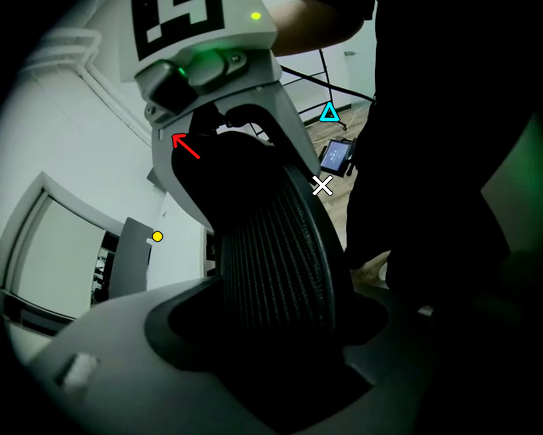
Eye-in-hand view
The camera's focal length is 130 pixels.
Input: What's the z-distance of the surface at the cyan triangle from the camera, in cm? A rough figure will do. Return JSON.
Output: {"answer_cm": 169}
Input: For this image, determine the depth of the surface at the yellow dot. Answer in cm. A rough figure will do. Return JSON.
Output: {"answer_cm": 80}
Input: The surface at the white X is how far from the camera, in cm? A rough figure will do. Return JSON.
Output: {"answer_cm": 135}
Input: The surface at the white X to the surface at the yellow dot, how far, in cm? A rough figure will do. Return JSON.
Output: {"answer_cm": 164}
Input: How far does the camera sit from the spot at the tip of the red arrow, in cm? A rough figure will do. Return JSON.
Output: {"answer_cm": 9}
